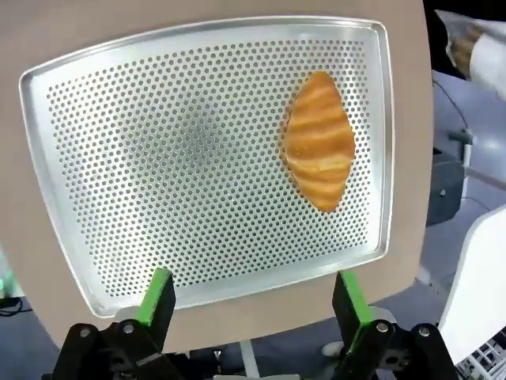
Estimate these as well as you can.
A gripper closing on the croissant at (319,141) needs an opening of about 7.1 cm.
